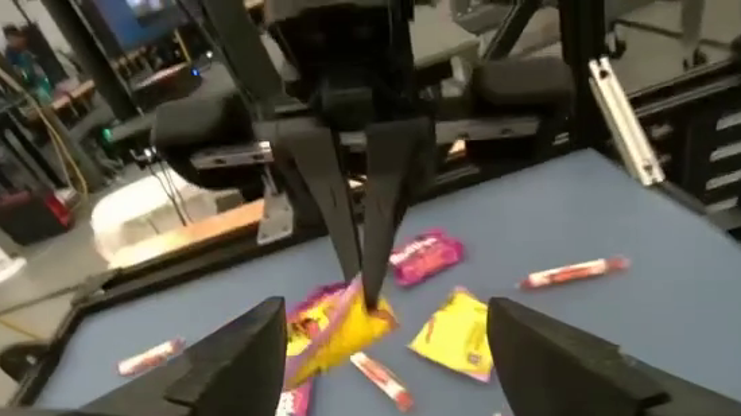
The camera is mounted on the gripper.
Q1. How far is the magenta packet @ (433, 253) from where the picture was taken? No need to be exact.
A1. About 47 centimeters.

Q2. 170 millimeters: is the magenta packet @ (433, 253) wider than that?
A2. Nope.

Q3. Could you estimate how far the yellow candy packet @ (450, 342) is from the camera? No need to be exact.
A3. About 36 centimeters.

